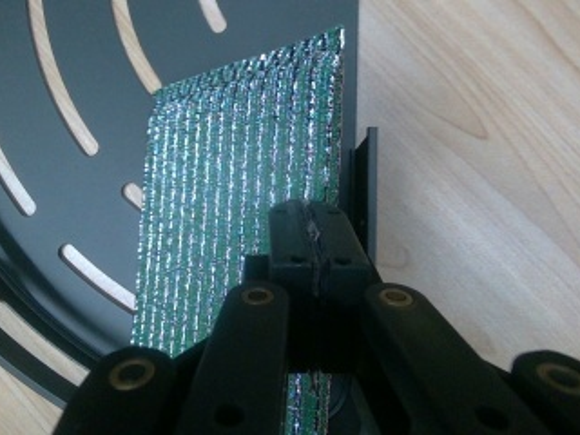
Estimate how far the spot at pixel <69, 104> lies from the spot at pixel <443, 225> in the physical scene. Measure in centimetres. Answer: 17.7
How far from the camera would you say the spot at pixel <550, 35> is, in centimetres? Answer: 17.8
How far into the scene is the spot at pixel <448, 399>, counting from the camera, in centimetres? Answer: 5.1
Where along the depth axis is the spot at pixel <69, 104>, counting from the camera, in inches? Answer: 6.9
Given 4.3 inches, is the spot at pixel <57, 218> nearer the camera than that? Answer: no
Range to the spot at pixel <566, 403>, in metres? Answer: 0.054
